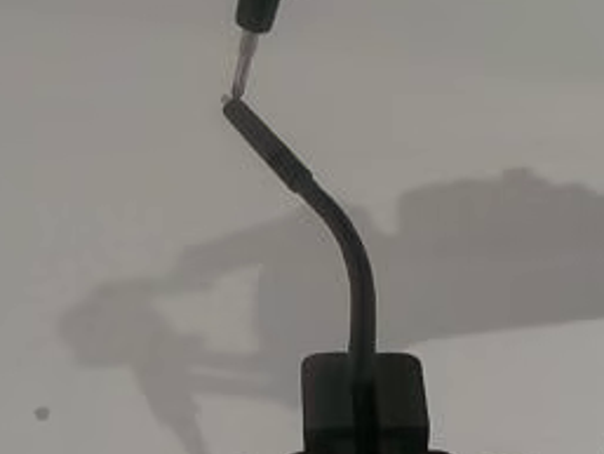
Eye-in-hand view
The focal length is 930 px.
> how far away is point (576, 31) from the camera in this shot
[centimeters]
44.0 cm
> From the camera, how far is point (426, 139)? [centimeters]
39.3 cm
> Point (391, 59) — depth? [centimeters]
44.3 cm
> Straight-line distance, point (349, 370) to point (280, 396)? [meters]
0.148 m
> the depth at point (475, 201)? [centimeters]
36.0 cm
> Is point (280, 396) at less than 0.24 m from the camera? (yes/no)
no
